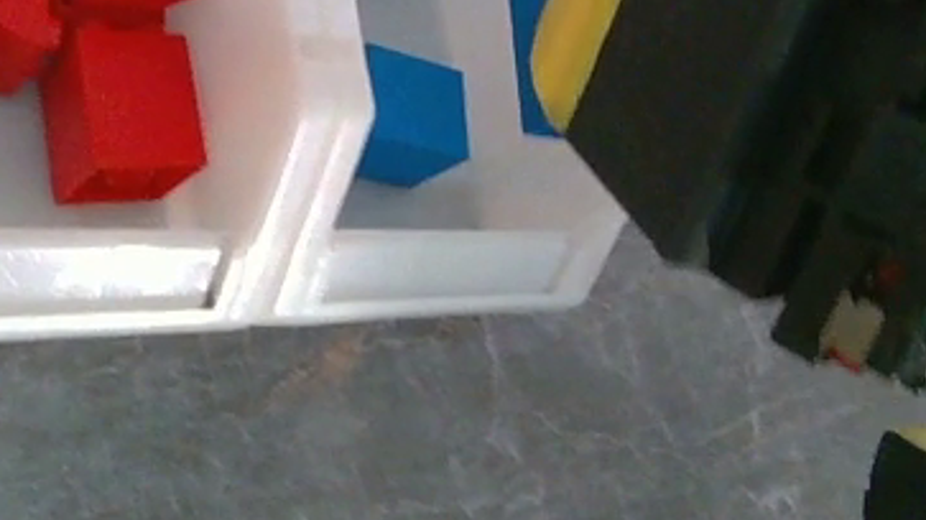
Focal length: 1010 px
Relative to where the hand is now, is the red lego @ (118,87) left or right? Answer: left
left or right for the blue lego @ (417,136) Answer: right
How far in the gripper's pointing direction does the red lego @ (118,87) lie beyond the fingertips? Answer: 16.6 cm
How far forward is the blue lego @ (417,136), measured from the fingertips along where the gripper points? Answer: 20.6 cm
